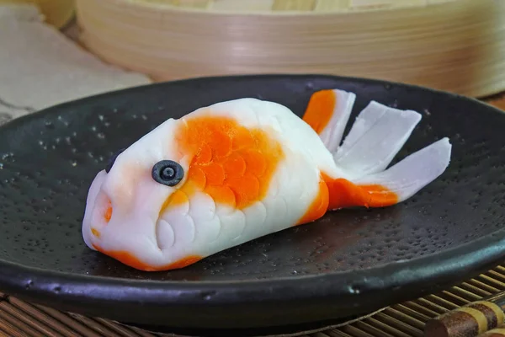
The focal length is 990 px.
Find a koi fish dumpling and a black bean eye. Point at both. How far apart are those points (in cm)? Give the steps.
Koi fish dumpling: pixel (249, 178), depth ≈ 27.0 cm
Black bean eye: pixel (167, 173), depth ≈ 26.0 cm
Offset across the image ≈ 2.1 cm
Depth offset = 27.0 - 26.0 = 1.0 cm
Total distance = √(offset across the image² + depth offset²) = √(2.1² + 1.0²) = 2.3 cm
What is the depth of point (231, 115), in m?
0.28
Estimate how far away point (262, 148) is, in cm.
27.5
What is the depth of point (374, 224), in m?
0.28
